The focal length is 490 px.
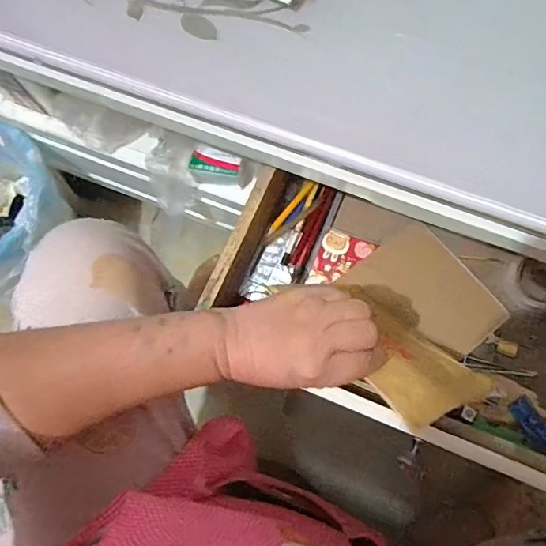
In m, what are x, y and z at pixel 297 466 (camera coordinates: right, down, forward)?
(0.042, 0.298, 0.784)

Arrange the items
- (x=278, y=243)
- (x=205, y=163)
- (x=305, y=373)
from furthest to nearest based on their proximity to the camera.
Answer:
(x=205, y=163) → (x=278, y=243) → (x=305, y=373)

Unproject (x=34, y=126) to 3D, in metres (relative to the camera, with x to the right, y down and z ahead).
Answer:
(-0.340, -0.213, 0.720)

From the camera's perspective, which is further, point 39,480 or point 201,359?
point 39,480

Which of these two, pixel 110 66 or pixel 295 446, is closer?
pixel 110 66

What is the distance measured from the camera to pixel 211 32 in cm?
42.1

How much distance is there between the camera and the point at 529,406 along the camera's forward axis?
488 millimetres

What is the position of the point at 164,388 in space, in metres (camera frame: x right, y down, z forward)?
(-0.073, 0.078, 0.353)

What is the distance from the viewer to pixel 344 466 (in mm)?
781

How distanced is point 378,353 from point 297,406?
462mm

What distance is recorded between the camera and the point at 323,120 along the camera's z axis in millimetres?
563

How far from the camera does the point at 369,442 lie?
78.4 cm

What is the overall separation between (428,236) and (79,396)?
0.383 metres

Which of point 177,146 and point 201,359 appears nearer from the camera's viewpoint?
point 201,359

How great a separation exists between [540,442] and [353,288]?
9.27 inches

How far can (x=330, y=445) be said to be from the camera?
2.585 ft

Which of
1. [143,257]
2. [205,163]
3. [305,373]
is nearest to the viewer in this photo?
[305,373]

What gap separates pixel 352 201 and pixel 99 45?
0.310 m

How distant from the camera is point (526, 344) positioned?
1.653 feet

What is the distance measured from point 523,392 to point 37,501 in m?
0.450

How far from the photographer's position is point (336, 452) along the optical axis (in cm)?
78.6

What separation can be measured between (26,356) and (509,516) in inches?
25.48

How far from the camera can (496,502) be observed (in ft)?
2.283
